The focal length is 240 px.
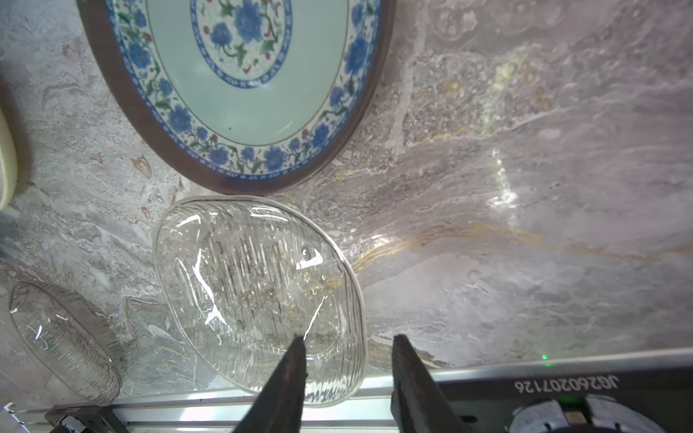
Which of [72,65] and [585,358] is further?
[72,65]

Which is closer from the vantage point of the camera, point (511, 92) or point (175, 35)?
point (511, 92)

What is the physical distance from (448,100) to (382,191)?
4.8 centimetres

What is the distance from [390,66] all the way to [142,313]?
283mm

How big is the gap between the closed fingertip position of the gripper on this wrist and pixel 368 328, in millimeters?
66

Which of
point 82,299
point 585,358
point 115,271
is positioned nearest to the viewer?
point 585,358

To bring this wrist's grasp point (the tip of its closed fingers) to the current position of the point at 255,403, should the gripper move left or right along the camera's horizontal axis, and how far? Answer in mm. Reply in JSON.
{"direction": "left", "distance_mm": 25}

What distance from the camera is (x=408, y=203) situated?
12.3 cm

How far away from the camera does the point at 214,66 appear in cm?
12.6

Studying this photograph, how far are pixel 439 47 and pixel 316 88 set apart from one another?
5.5 centimetres

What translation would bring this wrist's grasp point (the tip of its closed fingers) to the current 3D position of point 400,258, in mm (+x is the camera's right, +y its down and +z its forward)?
(29, -27, 39)

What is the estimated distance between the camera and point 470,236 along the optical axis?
12.0cm

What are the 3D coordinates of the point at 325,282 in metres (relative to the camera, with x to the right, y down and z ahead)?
(-0.013, 0.042, 0.155)

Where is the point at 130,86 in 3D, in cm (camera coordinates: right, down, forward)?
(-11.7, -6.3, 13.1)

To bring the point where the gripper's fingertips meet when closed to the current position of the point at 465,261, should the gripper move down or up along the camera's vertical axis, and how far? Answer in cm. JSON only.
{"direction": "up", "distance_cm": 2.7}

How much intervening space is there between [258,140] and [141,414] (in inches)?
15.25

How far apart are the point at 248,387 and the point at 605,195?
25.0cm

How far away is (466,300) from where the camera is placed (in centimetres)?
13.2

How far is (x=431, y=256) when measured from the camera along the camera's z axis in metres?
0.13

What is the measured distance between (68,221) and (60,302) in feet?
0.40

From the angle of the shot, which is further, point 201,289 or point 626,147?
point 201,289

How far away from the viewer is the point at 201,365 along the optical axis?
0.23 metres

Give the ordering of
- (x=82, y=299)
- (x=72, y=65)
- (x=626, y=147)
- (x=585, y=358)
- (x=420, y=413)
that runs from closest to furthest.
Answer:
(x=420, y=413)
(x=626, y=147)
(x=585, y=358)
(x=72, y=65)
(x=82, y=299)

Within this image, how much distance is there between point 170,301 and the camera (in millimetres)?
205

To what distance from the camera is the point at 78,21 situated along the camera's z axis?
0.14 m

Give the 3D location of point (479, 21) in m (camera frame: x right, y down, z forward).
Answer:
(0.051, -0.068, 0.092)

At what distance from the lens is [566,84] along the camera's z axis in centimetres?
9.2
